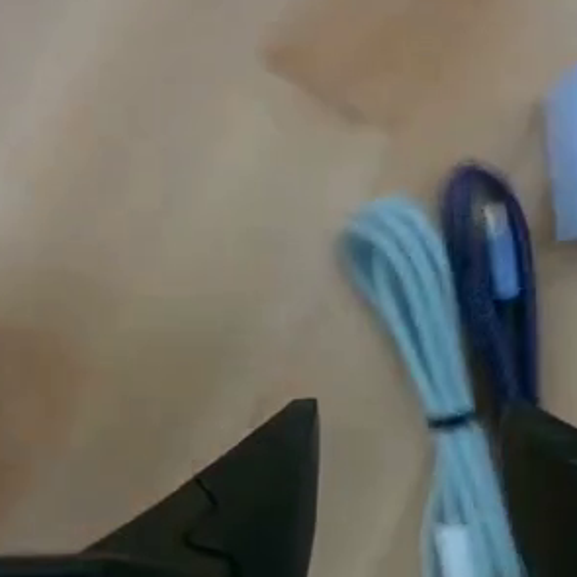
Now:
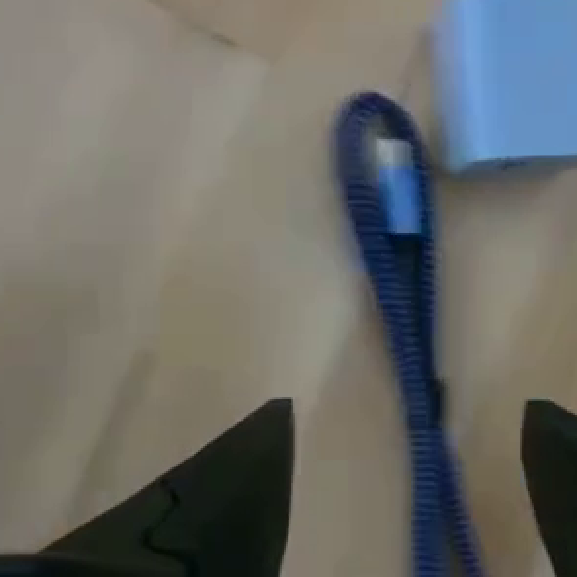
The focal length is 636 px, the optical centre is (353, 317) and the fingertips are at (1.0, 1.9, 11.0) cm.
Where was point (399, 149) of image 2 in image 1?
[499, 213]
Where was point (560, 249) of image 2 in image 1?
out of view
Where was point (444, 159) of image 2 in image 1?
[555, 225]
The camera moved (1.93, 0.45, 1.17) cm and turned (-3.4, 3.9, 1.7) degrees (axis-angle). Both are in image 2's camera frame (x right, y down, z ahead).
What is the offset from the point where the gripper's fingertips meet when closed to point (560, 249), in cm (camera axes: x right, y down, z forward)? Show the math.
Same point in image 1: out of view, so can't triangulate
Depth by eye ≈ 18.4 cm
Right of the camera = (x - centre x) * depth / focal length = (560 - 353) * 18.4 / 636 = 6.0 cm
Down from the camera = (y - centre y) * depth / focal length = (249 - 317) * 18.4 / 636 = -2.0 cm
Offset = (right, down, depth) - fingertips = (6.0, -2.0, 18.4) - (1.0, 1.9, 11.0) = (5.0, -3.9, 7.4) cm
Would the fingertips close on that exact spot? no
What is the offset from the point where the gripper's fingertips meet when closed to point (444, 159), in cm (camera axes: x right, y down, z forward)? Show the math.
Same point in image 1: (555, 225)
Lens distortion: small
Without the rotation = (555, 225) rotated by (3.4, -3.9, -1.7) degrees = (507, 183)
Parallax in x = 507 - 444 = 63 px
Pixels from centre = 507 - 353 = 154 px
Depth = (focal length * move right - pixels from centre * move ahead) / parallax = (636 * 1.93 - 154 * 1.17) / 63 = (1227.48 - 180.18) / 63 = 1047.3 / 63 = 16.6 cm
Right of the camera = (x - centre x) * depth / focal length = (444 - 353) * 16.6 / 636 = 2.4 cm
Down from the camera = (y - centre y) * depth / focal length = (159 - 317) * 16.6 / 636 = -4.1 cm
Offset = (right, down, depth) - fingertips = (2.4, -4.1, 16.6) - (1.0, 1.9, 11.0) = (1.4, -6.0, 5.6) cm
Would the fingertips close on that exact spot? no
